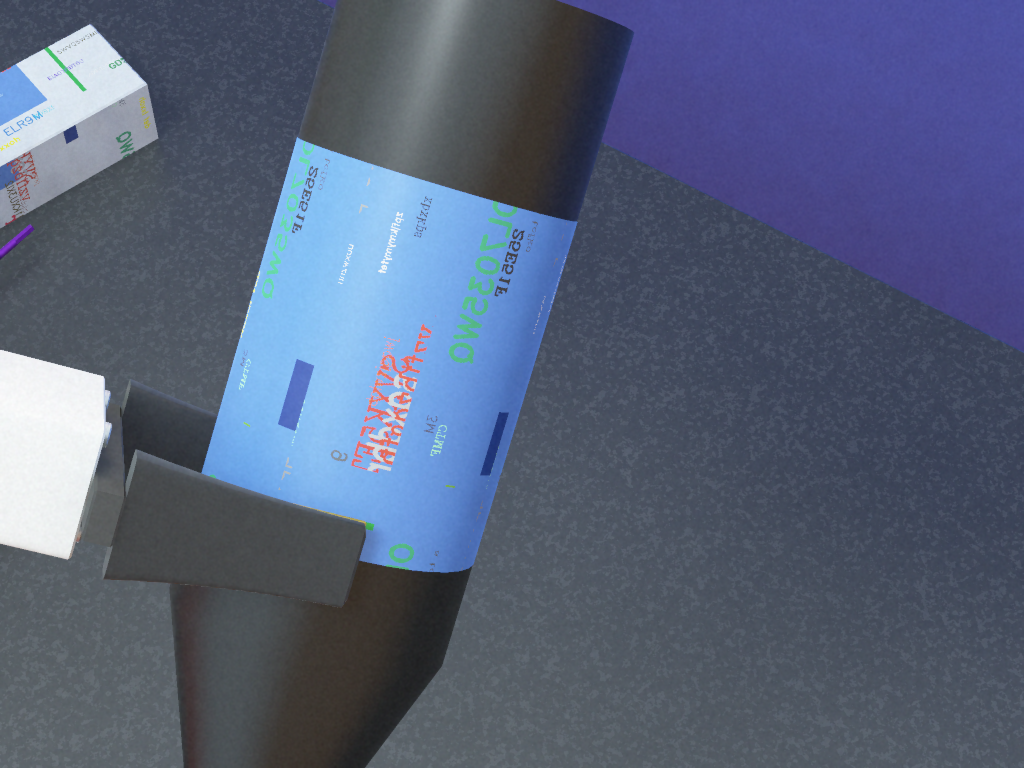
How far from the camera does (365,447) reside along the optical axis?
390 millimetres

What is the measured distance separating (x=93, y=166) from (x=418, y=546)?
19.84 inches

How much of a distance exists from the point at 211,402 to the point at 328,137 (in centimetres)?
42.1

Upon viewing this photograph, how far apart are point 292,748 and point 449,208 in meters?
0.114

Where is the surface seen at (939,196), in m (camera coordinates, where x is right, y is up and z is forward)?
(0.209, 0.092, 0.980)

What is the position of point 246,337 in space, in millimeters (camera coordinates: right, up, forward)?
(-54, 9, 406)

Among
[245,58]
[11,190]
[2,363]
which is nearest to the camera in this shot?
[2,363]

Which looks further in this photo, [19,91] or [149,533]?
[19,91]

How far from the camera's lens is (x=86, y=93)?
841 mm

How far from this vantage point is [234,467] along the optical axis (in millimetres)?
400

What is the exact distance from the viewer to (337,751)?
40.9cm

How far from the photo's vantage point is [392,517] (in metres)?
0.394

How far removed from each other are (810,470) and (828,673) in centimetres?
8.7

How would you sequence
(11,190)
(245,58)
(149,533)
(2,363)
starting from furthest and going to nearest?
(245,58), (11,190), (2,363), (149,533)

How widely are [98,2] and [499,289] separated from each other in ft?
1.905

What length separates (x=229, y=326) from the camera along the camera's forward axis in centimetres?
82.2

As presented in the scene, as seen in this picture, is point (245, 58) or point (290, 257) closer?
point (290, 257)

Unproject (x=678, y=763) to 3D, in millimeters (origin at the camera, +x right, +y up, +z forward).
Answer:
(60, -137, 721)

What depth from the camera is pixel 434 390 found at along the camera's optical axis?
1.283 feet

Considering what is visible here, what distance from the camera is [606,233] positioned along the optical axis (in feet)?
2.791

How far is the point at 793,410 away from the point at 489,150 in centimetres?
43.9

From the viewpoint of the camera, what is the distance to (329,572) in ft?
1.270
